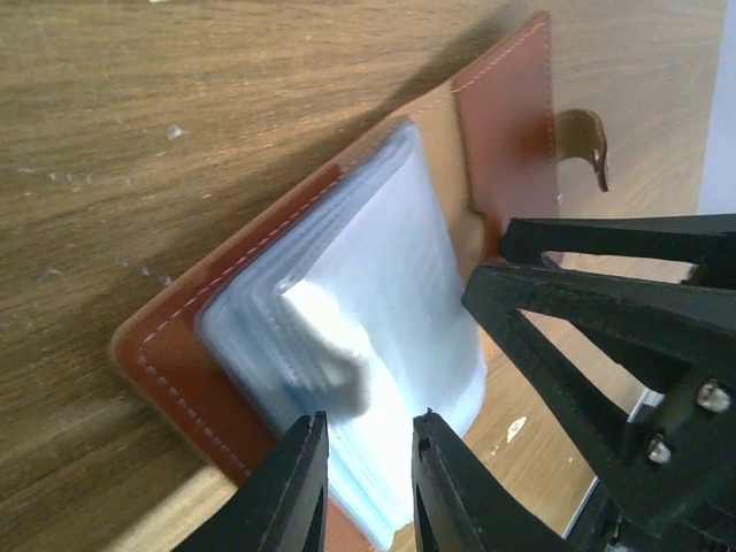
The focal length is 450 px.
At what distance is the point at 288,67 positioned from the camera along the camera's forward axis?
9.1cm

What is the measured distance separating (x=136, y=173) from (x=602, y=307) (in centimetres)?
10.3

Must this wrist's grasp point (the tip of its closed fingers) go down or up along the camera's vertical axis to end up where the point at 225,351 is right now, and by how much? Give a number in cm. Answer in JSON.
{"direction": "up", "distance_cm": 2.1}

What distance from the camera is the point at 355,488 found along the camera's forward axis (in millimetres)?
115

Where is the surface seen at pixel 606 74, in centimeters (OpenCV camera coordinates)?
(11.7, -10.0, 21.7)

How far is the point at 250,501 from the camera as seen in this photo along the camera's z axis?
0.06 metres

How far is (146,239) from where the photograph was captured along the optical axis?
0.08 meters

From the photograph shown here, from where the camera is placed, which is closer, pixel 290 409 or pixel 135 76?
pixel 135 76

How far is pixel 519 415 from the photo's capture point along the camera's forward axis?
0.695ft

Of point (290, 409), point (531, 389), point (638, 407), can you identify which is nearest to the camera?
point (290, 409)

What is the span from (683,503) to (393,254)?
89mm

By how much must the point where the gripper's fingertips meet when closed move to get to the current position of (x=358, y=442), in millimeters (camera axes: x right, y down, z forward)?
(-3, 5, 14)

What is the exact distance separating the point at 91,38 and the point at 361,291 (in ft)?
0.22

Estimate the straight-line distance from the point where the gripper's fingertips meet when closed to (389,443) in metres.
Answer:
0.03

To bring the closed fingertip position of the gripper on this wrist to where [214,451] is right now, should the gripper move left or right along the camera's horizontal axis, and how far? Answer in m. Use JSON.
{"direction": "left", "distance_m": 0.032}

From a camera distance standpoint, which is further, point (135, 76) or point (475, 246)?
point (475, 246)

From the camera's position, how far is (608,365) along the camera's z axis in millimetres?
313

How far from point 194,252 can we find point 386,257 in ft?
0.14

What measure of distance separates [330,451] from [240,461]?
0.02 m

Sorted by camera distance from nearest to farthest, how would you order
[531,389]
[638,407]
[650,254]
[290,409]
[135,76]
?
[135,76] → [290,409] → [650,254] → [531,389] → [638,407]

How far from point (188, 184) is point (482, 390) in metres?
0.12

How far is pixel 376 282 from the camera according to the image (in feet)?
0.35

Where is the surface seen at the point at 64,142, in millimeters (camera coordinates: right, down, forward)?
(-45, -21, 67)

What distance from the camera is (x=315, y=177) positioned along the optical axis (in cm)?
10.1

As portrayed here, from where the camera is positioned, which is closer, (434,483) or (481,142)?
(434,483)

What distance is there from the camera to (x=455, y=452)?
73mm

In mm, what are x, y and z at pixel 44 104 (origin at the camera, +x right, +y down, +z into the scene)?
(-46, -25, 64)
